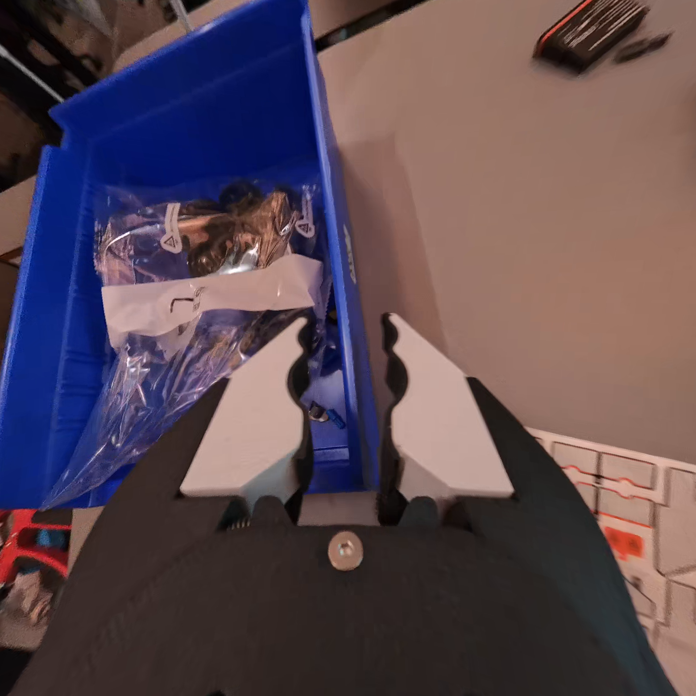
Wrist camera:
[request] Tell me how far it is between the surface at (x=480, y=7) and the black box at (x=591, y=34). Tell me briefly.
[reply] It's about 10.4 cm.
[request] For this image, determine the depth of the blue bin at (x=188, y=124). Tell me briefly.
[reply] It's about 24.2 cm away.
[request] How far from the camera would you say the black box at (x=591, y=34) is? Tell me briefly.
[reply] That's 20.9 cm.
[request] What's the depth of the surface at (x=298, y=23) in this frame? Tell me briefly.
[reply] Around 19.0 cm.
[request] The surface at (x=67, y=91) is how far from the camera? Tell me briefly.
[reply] It's about 161.8 cm away.
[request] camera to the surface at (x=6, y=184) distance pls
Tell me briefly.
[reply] 211.8 cm from the camera.
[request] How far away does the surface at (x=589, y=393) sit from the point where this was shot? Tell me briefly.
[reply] 17.3 cm.
